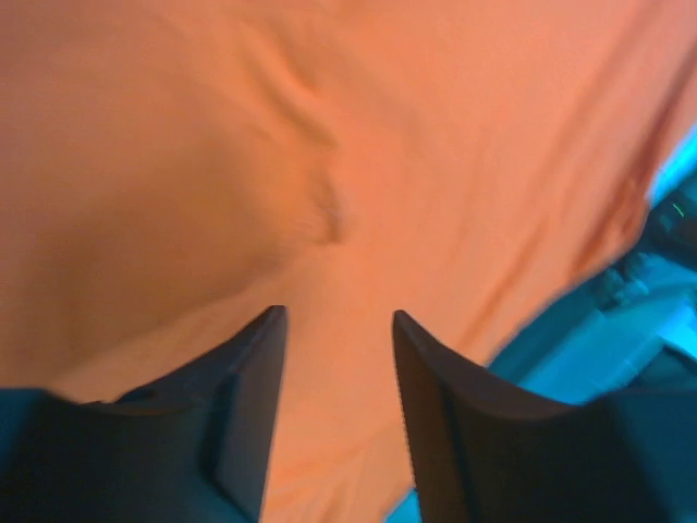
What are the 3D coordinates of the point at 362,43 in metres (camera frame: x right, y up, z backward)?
(0.007, 0.074, -0.142)

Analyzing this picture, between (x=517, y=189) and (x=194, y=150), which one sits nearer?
(x=194, y=150)

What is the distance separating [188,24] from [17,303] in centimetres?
9.0

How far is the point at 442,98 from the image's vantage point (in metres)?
0.177

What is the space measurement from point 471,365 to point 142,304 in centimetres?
10.7

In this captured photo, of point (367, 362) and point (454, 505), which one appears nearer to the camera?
point (454, 505)

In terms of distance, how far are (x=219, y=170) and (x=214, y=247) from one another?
0.028m

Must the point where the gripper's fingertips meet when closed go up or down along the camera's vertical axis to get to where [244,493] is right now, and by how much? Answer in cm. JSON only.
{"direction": "down", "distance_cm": 3.3}

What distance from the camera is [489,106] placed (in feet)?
0.646

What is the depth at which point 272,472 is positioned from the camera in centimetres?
24.8

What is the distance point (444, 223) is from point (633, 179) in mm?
204

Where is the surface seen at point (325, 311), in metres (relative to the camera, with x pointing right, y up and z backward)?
(-0.007, -0.021, -0.202)

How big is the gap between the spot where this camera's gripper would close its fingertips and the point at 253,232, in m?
0.042

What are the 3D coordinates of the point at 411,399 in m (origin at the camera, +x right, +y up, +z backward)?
(0.018, -0.035, -0.110)

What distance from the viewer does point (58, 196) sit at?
0.113 metres

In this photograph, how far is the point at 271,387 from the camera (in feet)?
0.425

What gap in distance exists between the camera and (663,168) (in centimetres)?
33.9

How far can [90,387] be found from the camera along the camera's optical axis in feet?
0.479

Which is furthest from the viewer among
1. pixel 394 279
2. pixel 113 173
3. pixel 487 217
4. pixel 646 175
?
pixel 646 175

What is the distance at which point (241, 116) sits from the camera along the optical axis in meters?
0.129

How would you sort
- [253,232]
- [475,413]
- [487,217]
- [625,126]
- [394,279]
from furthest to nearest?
[625,126] → [487,217] → [394,279] → [253,232] → [475,413]

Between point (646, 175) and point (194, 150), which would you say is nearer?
point (194, 150)

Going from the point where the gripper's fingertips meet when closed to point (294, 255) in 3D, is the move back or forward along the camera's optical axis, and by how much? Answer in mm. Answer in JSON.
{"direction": "forward", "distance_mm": 23}

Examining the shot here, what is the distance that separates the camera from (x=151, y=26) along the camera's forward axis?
10.5 centimetres

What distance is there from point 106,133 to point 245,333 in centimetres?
6.4

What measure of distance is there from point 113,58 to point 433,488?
0.123 m

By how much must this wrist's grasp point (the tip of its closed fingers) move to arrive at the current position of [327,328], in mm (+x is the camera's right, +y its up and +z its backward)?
(-5, -13, -61)
